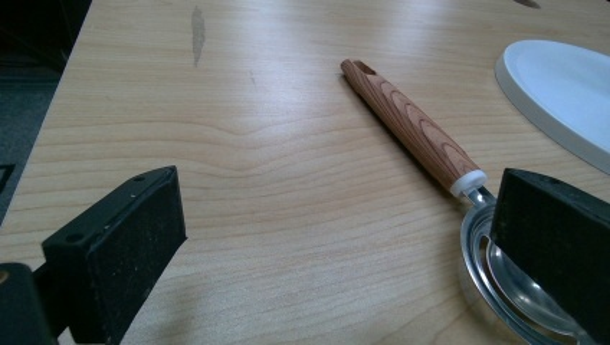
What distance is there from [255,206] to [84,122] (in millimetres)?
97

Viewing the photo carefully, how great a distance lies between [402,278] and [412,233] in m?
0.024

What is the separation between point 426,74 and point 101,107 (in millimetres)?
227

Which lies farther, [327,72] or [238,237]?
[327,72]

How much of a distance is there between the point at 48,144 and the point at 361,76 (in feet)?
0.570

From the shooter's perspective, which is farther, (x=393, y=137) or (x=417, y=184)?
(x=393, y=137)

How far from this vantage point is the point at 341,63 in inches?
8.72

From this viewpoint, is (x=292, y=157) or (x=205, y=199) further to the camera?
(x=292, y=157)

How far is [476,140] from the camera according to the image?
0.202 meters

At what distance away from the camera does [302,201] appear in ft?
0.476

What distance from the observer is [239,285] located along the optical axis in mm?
115

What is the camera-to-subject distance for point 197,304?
0.109 m

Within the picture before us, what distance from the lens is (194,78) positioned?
0.631 feet

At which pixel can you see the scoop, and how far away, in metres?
(410, 130), 0.173 metres

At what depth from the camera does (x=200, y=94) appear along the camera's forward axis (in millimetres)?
183

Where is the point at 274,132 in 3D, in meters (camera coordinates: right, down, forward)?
(-0.017, -0.022, 0.173)

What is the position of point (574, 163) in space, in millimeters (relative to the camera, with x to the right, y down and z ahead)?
(178, -6, 205)

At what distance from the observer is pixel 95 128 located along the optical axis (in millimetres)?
152
